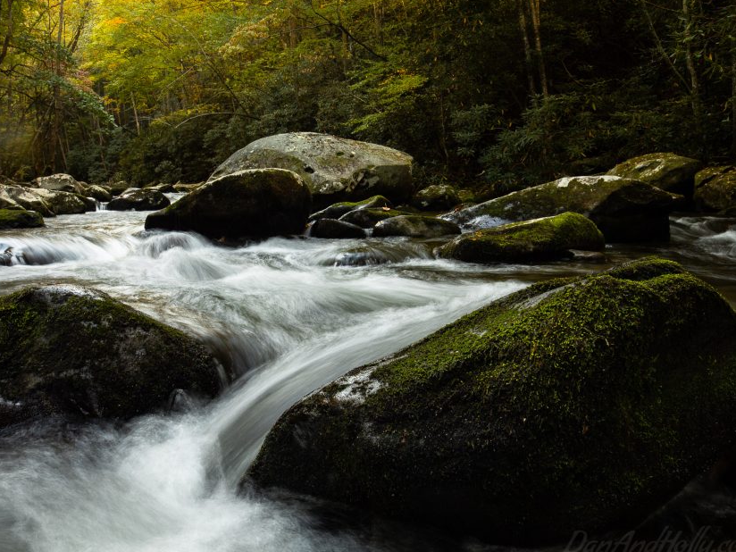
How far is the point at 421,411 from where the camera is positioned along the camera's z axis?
86.0 inches

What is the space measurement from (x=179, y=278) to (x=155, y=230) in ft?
10.00

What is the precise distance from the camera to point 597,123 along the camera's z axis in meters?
12.0

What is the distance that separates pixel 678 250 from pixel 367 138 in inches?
427

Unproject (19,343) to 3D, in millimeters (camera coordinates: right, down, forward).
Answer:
(-2052, 397, 3399)

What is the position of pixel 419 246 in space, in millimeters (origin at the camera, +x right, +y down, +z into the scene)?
(762, -427, 8163)

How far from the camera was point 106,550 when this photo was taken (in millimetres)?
2297

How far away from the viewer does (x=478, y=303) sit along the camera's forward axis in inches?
205

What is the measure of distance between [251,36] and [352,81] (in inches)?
153

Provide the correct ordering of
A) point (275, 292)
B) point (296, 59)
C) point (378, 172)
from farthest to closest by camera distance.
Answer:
point (296, 59) > point (378, 172) > point (275, 292)

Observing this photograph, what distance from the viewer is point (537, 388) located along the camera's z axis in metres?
1.99

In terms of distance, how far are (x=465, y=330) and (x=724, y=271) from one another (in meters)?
5.57

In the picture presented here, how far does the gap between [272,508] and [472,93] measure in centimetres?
1292

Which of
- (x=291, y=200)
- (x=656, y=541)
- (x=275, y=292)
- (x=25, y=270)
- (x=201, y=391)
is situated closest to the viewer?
(x=656, y=541)

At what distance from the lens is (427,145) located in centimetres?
1561

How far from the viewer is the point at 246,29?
19.4 metres

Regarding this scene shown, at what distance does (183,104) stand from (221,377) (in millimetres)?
30418

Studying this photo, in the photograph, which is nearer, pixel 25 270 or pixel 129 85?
pixel 25 270

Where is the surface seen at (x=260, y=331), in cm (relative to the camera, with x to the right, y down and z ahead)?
(-85, 44, 448)

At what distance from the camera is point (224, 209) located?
9096mm

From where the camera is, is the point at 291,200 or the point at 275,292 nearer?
the point at 275,292

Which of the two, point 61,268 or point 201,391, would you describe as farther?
point 61,268

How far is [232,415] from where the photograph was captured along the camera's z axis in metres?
3.34
